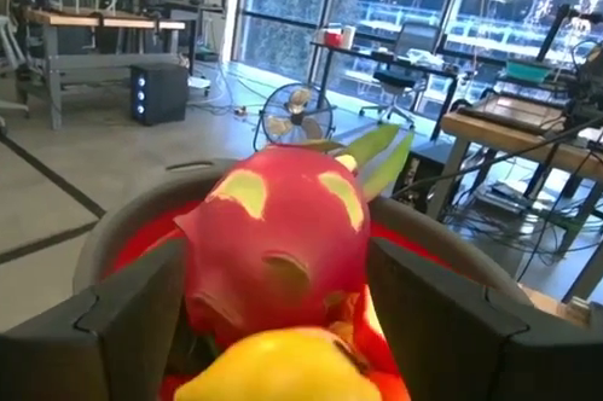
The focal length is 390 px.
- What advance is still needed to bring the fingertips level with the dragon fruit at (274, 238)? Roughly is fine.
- Roughly 0.04 m ahead of the tips.
